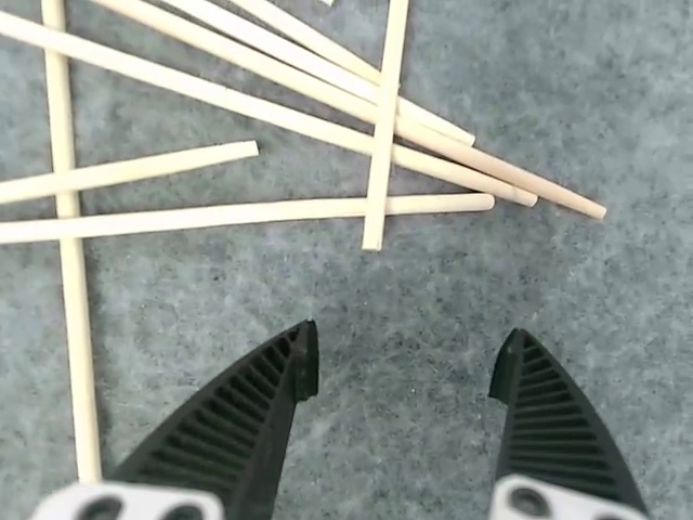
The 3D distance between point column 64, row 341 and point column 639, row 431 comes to 18.5 cm.
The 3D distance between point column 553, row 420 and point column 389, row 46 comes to 11.5 cm.
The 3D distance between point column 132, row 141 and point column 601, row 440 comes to 14.1 cm.
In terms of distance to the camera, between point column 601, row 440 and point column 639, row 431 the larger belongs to point column 639, row 431.
